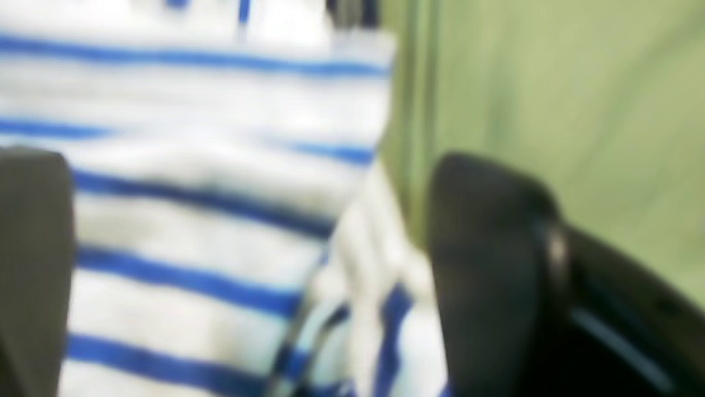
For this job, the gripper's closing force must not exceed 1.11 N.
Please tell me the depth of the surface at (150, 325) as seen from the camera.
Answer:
15.0cm.
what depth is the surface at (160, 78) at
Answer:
16.4cm.
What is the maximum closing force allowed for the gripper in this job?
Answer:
The gripper's closing force may be at most 1.11 N.
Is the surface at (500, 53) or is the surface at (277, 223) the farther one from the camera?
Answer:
The surface at (500, 53).
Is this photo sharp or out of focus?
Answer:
Out of focus, quite blurry
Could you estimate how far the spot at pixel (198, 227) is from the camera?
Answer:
15.5cm.
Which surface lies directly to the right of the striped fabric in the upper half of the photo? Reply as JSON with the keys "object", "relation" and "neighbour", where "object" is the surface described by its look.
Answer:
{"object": "green surface", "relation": "right of", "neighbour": "striped fabric"}
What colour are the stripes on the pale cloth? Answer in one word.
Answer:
Blue
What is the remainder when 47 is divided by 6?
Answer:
Five
